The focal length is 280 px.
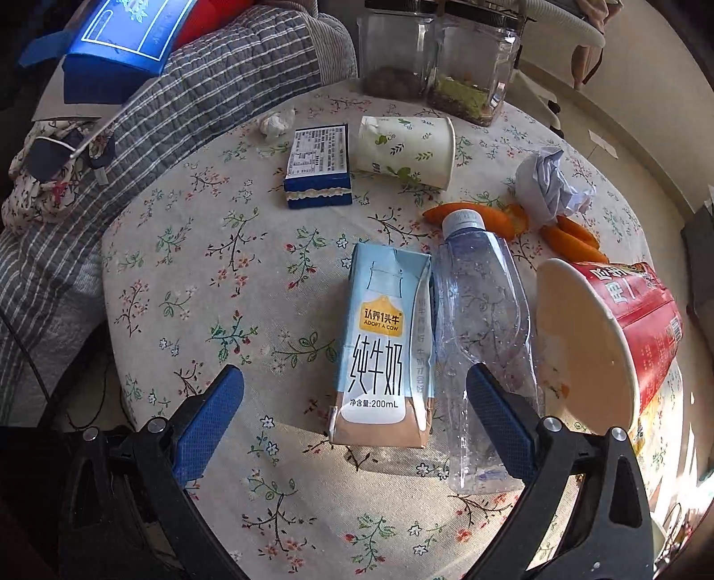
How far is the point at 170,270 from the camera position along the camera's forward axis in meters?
0.21

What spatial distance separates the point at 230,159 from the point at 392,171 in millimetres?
184

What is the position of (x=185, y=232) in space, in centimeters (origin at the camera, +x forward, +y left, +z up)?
(22.3, 16.4, 5.7)

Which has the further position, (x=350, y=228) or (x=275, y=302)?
(x=350, y=228)

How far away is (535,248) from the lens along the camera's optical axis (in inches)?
8.05

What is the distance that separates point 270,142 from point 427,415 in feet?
0.99

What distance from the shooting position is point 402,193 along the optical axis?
0.755 feet

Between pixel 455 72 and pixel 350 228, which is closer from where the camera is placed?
pixel 350 228

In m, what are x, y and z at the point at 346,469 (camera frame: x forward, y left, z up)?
(0.145, 0.007, -0.110)

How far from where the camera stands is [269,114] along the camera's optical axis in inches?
10.09

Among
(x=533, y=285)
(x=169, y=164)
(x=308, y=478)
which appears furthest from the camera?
(x=169, y=164)

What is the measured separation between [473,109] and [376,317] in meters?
0.30

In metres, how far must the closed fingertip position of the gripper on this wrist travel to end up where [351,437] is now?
0.04

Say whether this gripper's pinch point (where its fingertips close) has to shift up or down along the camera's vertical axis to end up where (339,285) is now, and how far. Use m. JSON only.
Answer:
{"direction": "up", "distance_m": 0.041}

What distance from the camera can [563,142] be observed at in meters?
0.27

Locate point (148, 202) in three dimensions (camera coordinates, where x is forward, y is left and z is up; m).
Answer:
(0.243, 0.246, 0.106)

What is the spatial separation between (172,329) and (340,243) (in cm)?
15.4

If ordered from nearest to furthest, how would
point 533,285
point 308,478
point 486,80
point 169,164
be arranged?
point 308,478
point 533,285
point 486,80
point 169,164

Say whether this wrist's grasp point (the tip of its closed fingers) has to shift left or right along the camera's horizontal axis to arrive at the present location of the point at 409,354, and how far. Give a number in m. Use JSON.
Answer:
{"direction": "right", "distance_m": 0.026}

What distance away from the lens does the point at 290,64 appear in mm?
269

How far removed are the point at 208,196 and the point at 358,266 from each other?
0.19 metres

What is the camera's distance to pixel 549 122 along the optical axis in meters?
0.65

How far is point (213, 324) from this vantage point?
187 millimetres

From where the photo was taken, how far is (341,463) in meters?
0.15

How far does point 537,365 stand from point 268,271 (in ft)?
0.67

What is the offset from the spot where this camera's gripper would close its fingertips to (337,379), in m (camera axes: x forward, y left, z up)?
(0.005, 0.011, -0.007)

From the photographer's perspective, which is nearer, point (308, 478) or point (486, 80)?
point (308, 478)
